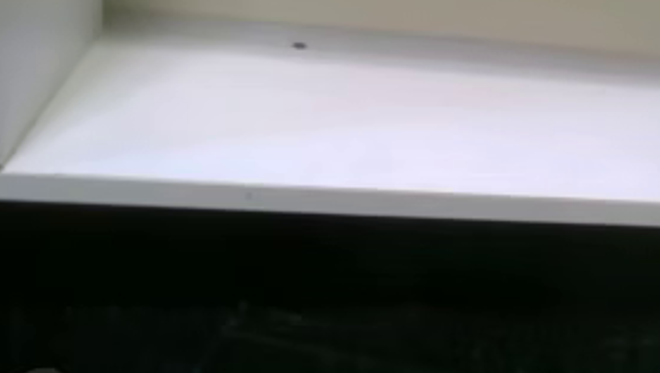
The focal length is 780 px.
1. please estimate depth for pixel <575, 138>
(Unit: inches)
14.5 in
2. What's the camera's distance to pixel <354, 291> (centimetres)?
40.7 cm
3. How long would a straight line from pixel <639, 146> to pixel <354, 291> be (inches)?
6.4 in
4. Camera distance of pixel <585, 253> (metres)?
0.448 m
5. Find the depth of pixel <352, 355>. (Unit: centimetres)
36.6 cm
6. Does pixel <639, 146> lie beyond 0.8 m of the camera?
No
